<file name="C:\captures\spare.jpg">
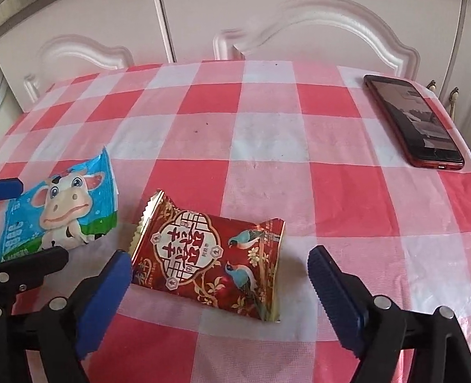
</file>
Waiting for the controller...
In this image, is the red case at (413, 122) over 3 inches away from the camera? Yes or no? yes
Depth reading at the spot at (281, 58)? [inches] 11.5 inches
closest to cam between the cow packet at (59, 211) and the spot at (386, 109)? the cow packet at (59, 211)
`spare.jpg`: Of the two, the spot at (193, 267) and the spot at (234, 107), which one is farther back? the spot at (234, 107)
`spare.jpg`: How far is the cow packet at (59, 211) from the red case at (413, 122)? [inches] 11.6 inches
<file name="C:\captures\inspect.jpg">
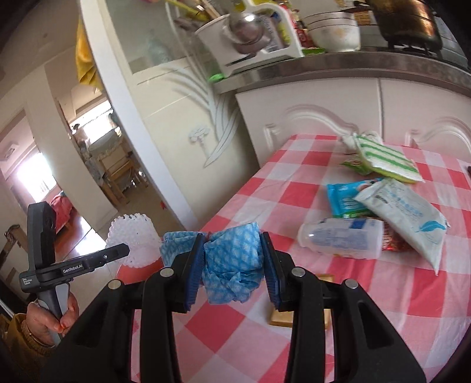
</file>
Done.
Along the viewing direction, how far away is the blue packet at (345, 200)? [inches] 8.2 inches
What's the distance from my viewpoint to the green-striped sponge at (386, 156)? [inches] 7.7 inches
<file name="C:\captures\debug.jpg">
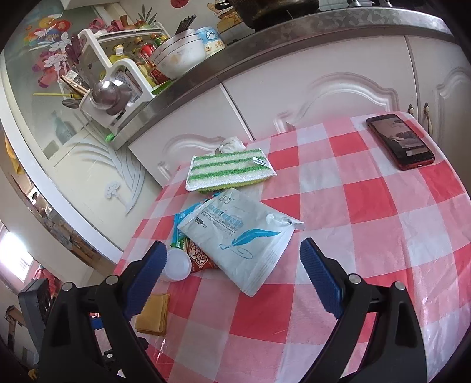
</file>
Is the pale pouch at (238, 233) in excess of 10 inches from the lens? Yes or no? no
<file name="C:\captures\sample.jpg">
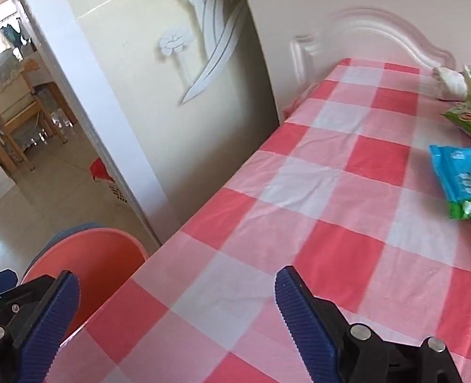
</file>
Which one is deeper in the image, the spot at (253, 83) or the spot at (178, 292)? the spot at (253, 83)
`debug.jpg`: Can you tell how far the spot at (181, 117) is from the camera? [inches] 16.0 inches
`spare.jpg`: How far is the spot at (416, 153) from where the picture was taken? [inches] 6.2 inches
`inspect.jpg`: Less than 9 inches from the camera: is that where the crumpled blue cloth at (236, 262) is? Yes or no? yes
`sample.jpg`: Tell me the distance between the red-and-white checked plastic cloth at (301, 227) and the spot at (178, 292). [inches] 4.0 inches
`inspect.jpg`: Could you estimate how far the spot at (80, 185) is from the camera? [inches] 62.3 inches
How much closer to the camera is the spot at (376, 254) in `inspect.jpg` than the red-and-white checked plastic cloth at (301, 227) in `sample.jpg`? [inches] 3.8 inches
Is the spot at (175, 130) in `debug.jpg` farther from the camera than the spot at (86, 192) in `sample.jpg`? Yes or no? no
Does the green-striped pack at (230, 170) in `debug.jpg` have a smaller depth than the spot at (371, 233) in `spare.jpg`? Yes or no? no
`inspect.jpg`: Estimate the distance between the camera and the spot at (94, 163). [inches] 69.4 inches
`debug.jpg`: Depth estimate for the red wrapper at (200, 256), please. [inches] 8.1 inches
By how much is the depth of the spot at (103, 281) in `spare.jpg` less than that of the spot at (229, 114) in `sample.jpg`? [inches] 21.1 inches
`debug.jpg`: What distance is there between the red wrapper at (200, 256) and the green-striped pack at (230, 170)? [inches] 5.2 inches
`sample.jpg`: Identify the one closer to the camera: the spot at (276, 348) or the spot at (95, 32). the spot at (276, 348)
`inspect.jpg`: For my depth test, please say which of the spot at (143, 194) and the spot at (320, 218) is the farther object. the spot at (143, 194)
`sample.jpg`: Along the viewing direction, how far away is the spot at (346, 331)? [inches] 3.1 inches
